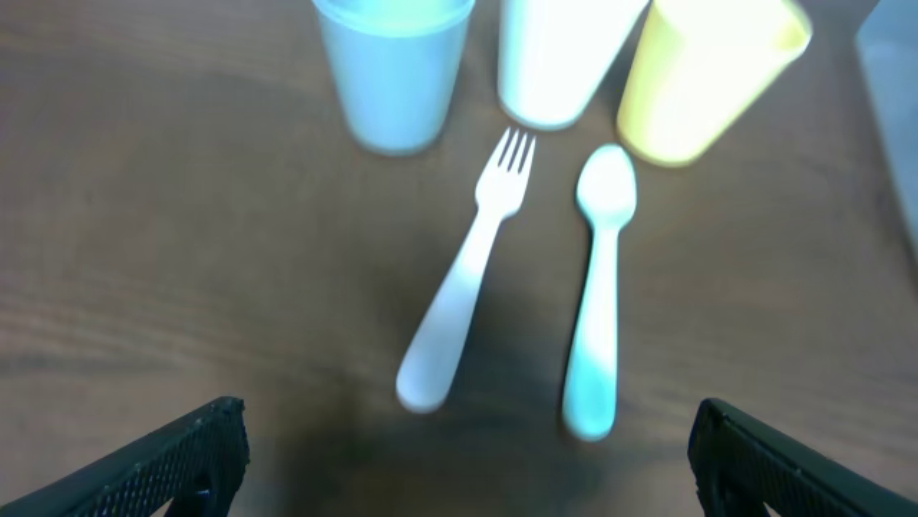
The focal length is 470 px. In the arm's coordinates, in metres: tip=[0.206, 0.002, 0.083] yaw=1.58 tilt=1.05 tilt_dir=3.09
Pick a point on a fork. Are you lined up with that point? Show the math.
Fork: at (435, 351)
Where the gripper would land if lowered vertically: (429, 490)
Offset right in the image ~ -0.001 m
Offset up in the image ~ 0.054 m
Image right, in the arm's axes = (cos(yaw), sin(yaw)) = (cos(1.58), sin(1.58)) = (-0.009, 1.000)
Image up, in the arm's axes = (-sin(yaw), cos(yaw)) = (-1.000, -0.009)
Move = offset right * image right + offset up * image up = -0.001 * (-0.009, 1.000) + 0.054 * (-1.000, -0.009) = (-0.054, -0.001) m
Target = tip + move = (0.206, 0.002) + (-0.054, -0.001) = (0.152, 0.001) m
Length of the move = sqrt((-0.054)**2 + (-0.001)**2) = 0.054 m
Lined up (within 0.02 m)? 0.054 >= 0.02, so no
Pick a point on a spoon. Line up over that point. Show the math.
Spoon: at (607, 188)
Where the gripper would land if lowered vertically: (429, 490)
Offset right in the image ~ 0.089 m
Offset up in the image ~ 0.151 m
Image right, in the arm's axes = (cos(yaw), sin(yaw)) = (cos(1.58), sin(1.58)) = (-0.009, 1.000)
Image up, in the arm's axes = (-sin(yaw), cos(yaw)) = (-1.000, -0.009)
Move = offset right * image right + offset up * image up = 0.089 * (-0.009, 1.000) + 0.151 * (-1.000, -0.009) = (-0.152, 0.088) m
Target = tip + move = (0.206, 0.002) + (-0.152, 0.088) = (0.054, 0.090) m
Length of the move = sqrt((-0.152)**2 + 0.088**2) = 0.176 m
Lined up already (within 0.02 m)? 0.176 >= 0.02, so no
